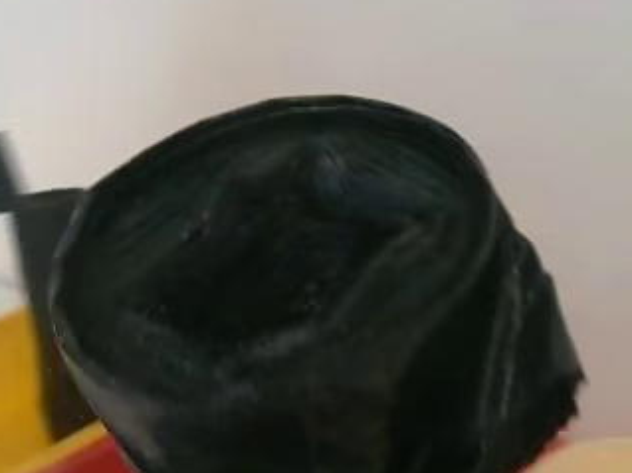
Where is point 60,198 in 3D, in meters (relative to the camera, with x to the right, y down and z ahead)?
(-0.140, -0.020, 0.420)

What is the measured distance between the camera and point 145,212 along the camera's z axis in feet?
0.34

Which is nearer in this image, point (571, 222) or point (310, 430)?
point (310, 430)

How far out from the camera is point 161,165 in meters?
0.11

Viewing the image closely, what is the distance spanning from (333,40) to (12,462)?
312 mm

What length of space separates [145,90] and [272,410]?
1.636 ft

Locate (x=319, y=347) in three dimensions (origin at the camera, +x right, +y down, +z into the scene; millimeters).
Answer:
(0, 12, 82)

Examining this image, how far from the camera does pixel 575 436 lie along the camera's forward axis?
419 mm

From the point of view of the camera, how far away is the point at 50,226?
405 mm

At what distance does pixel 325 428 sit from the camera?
0.09m

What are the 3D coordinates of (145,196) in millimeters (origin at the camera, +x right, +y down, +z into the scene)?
(-23, -5, 105)

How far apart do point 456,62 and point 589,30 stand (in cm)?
6.8

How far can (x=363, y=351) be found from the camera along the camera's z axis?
3.24 inches

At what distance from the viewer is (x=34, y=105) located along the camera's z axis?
2.086 ft

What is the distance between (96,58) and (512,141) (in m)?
0.32

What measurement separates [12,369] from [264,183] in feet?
1.44

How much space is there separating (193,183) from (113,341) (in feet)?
0.08

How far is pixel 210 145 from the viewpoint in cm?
10.6

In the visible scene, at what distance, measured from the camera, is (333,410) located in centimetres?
8.4
